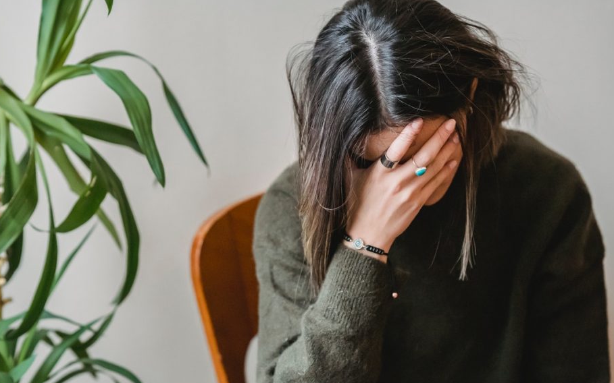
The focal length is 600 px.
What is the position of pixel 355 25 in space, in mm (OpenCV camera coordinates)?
(53, -181, 658)

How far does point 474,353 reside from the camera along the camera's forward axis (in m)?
0.84

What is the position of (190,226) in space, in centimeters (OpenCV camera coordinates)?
(-23, 7, 116)

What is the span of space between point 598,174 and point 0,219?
0.97 metres

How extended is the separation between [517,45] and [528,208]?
0.37 meters

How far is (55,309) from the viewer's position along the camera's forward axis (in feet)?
3.76

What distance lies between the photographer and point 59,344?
0.82 metres

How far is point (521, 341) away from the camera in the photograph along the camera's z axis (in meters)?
0.84

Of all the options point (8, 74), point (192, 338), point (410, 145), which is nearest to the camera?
point (410, 145)

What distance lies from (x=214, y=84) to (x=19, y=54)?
0.33 m

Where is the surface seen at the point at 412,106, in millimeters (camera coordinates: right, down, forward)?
(111, -89, 633)

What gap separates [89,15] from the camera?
1.01m

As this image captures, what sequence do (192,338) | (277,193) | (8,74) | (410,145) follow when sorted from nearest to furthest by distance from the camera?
(410,145), (277,193), (8,74), (192,338)

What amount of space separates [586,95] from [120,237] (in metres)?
0.89

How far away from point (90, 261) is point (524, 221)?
78 cm

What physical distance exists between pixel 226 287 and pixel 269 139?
1.04 feet

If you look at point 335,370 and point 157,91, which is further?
point 157,91

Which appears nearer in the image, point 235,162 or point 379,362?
point 379,362

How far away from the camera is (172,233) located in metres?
1.15

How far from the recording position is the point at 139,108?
2.36ft

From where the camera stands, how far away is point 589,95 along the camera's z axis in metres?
1.05

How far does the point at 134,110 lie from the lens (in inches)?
28.3

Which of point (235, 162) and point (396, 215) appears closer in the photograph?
point (396, 215)
